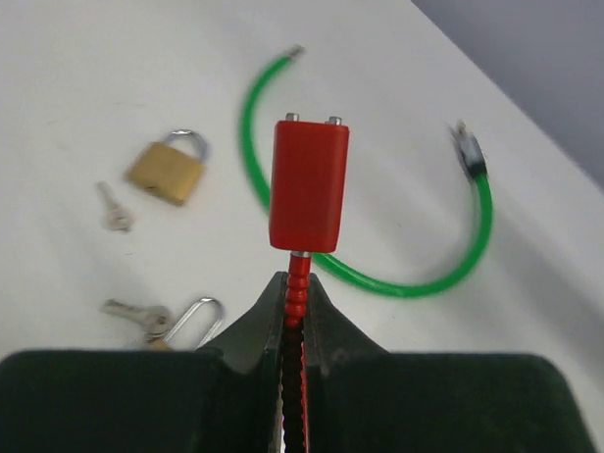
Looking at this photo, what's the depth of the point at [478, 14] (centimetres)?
~61.4 centimetres

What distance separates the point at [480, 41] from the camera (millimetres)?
~629 millimetres

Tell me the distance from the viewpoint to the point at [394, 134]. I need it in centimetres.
~44.8 centimetres

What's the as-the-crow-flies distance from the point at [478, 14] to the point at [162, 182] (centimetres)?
~59.4 centimetres

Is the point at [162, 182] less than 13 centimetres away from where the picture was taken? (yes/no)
no

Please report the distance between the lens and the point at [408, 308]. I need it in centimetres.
~33.9 centimetres

